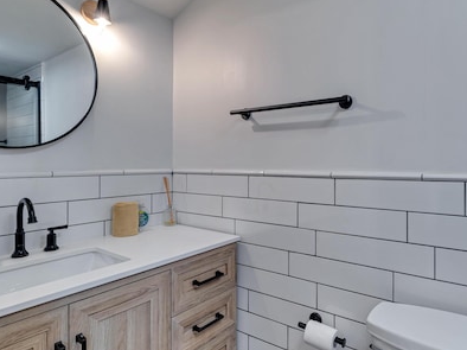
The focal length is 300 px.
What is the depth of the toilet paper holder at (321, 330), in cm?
119.9
